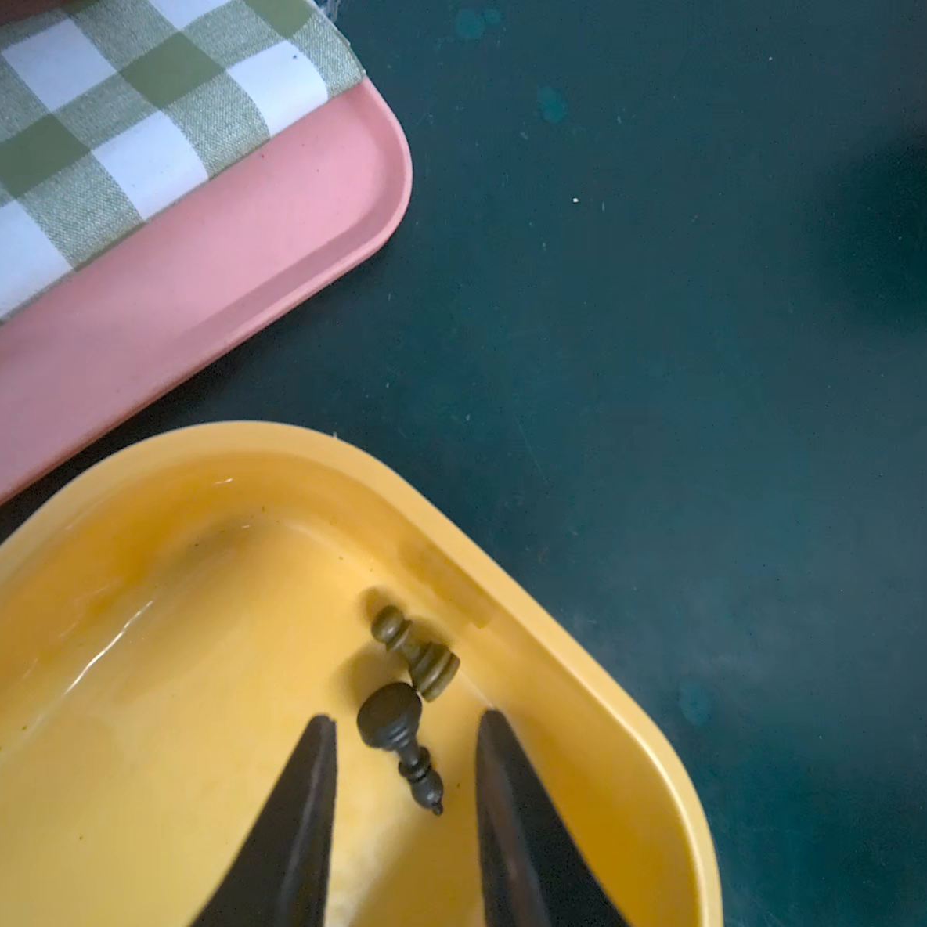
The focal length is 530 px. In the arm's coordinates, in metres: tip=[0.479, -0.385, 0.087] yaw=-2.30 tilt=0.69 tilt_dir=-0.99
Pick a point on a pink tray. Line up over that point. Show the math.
Pink tray: at (304, 207)
Going straight down, the gripper lands at: (360, 681)
Offset right in the picture ≈ -0.021 m
Offset up in the picture ≈ 0.139 m
Picture right, in the arm's axes = (cos(yaw), sin(yaw)) = (cos(-2.30), sin(-2.30)) = (-0.666, -0.746)
Picture up, in the arm's axes = (-sin(yaw), cos(yaw)) = (0.746, -0.666)
Move = offset right × picture right + offset up × picture up = -0.021 × (-0.666, -0.746) + 0.139 × (0.746, -0.666) = (0.118, -0.077) m
New position = tip + move = (0.479, -0.385) + (0.118, -0.077) = (0.597, -0.462) m
Length of the move = √(0.118² + (-0.077)²) = 0.141 m
Already lined up (within 0.02 m)? 0.141 ≥ 0.02, so no
